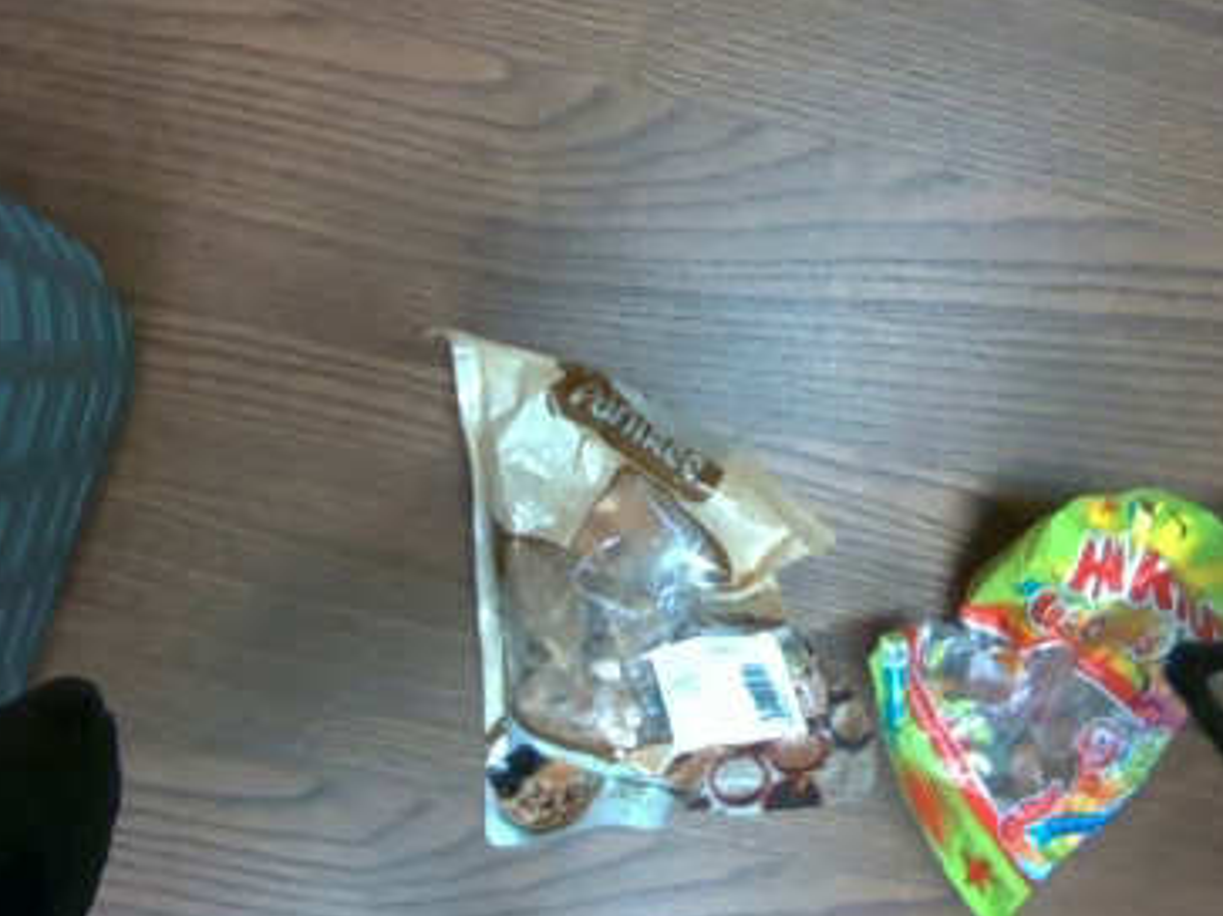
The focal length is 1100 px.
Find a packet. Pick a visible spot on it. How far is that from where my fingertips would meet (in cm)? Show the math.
Where the fingertips would meet: pixel (669, 744), depth ≈ 9.5 cm
Packet: pixel (1029, 705), depth ≈ 40.2 cm
Forward = object depth - fingertip depth = 40.2 - 9.5 = 30.7 cm
Right of the fingertips ≈ 12.9 cm
Down from the fingertips ≈ 9.5 cm
Distance = √(forward² + right² + down²) = √(30.7² + 12.9² + 9.5²) = 34.6 cm
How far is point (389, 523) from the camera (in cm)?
42.0
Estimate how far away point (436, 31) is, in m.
0.424
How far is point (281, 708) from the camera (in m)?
0.415
